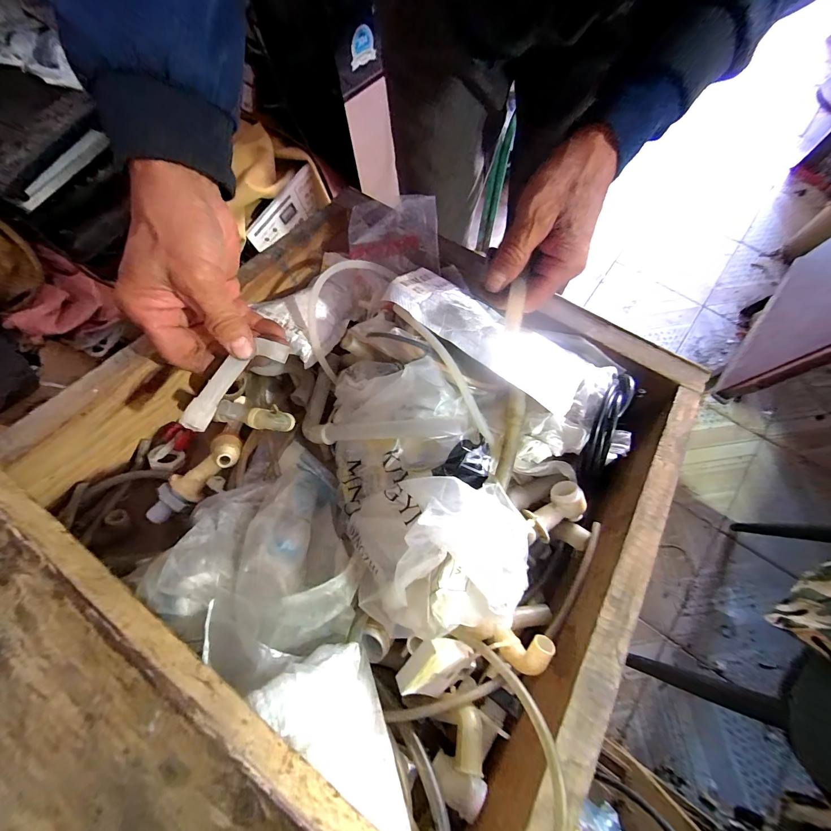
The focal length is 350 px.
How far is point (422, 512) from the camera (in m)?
0.219
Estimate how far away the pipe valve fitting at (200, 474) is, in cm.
28.6
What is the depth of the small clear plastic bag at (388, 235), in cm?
36.8
